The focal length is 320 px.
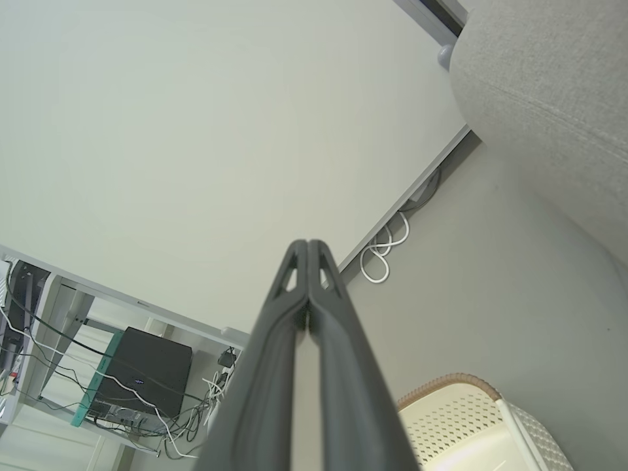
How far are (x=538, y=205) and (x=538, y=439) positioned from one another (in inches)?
15.89

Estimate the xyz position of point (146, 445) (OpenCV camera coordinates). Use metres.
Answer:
(-1.022, 1.287, 1.892)

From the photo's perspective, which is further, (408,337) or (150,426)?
(150,426)

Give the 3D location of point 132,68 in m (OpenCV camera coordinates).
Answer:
(-0.351, -0.323, 0.597)

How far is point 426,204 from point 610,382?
531 mm

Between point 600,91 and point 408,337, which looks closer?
point 600,91

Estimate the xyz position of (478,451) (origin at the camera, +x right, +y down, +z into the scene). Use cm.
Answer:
(23.9, 31.5, 45.4)

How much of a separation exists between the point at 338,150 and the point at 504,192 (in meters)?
0.36

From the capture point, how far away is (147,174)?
0.72 metres

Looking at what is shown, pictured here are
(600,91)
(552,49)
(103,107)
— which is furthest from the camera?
(103,107)

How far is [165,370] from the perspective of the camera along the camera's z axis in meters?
1.98

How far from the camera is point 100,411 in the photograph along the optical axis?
163.0 cm

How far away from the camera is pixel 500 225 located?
622mm

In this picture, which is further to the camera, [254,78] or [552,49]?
[254,78]

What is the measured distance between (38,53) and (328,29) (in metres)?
0.55

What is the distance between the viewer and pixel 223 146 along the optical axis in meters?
0.70

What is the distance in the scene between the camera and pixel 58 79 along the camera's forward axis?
59.1 centimetres

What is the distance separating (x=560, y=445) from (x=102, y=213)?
96.3 centimetres

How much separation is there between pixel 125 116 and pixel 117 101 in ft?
0.10

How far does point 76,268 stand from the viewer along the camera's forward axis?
837 millimetres

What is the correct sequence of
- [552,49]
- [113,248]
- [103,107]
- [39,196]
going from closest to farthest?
[552,49] < [103,107] < [39,196] < [113,248]

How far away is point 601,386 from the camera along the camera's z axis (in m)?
0.39

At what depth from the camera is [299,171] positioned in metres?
0.75
